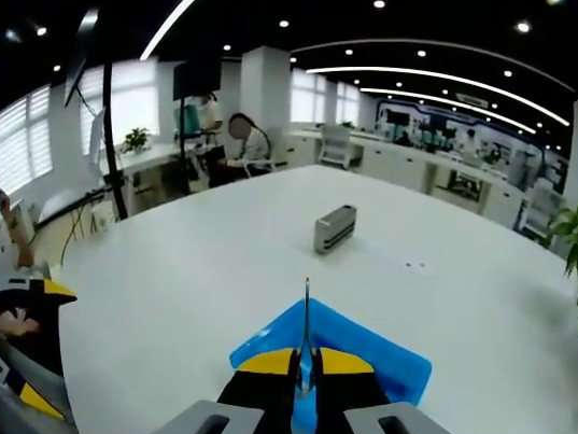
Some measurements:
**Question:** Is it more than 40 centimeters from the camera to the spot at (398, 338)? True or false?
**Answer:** False.

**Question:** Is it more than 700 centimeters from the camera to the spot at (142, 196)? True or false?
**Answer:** False.

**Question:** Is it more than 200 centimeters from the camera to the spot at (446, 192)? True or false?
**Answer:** True.

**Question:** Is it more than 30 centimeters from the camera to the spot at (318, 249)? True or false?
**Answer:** True.

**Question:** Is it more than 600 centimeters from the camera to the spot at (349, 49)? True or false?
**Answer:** False.

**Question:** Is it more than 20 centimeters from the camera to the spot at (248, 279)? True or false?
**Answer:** True.

